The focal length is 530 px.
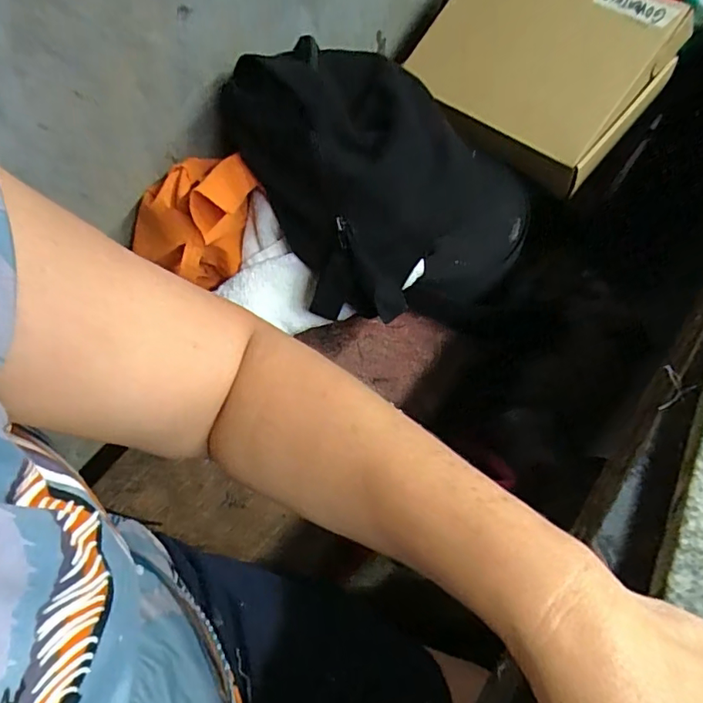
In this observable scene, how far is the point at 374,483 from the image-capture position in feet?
0.772

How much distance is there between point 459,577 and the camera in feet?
0.674

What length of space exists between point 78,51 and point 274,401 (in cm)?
35.6

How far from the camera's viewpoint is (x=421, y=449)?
0.796ft

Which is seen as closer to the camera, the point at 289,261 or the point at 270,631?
the point at 270,631

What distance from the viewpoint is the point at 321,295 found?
521mm

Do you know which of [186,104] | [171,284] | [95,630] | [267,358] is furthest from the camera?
[186,104]

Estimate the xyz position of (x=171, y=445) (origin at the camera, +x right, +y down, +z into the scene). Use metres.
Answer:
(-0.093, 0.049, 0.275)

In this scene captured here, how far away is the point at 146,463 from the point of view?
55.6 centimetres

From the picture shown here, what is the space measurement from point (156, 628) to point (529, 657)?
23.5 centimetres

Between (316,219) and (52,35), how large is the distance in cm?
25.4

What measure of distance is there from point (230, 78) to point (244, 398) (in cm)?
40.7

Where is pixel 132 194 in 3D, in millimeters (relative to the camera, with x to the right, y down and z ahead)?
(-216, -155, 527)

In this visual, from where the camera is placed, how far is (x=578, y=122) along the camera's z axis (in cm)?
80.5

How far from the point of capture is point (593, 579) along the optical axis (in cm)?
19.7

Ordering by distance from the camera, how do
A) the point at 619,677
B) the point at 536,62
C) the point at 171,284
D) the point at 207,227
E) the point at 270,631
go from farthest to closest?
the point at 536,62 → the point at 207,227 → the point at 270,631 → the point at 171,284 → the point at 619,677

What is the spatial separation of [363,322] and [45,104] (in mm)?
350

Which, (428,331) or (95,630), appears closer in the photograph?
(95,630)

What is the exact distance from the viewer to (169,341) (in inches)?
9.33

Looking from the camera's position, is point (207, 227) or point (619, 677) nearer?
point (619, 677)

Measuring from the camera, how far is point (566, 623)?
0.184 m

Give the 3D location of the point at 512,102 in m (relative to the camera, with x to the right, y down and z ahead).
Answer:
(0.235, -0.362, 0.778)

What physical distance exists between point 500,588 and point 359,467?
76 mm
